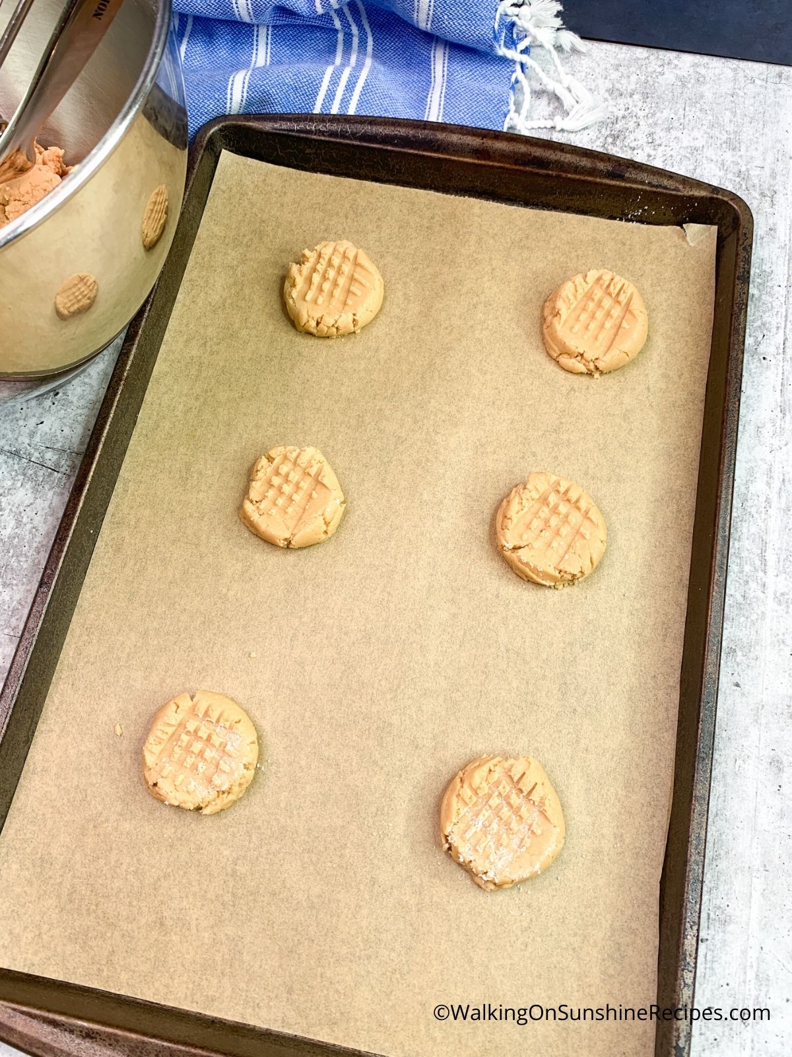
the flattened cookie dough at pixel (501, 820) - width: 53 mm
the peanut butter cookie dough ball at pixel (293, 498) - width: 46 mm
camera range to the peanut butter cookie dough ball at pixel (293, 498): 662 mm
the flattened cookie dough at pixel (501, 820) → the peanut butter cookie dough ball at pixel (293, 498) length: 173 mm
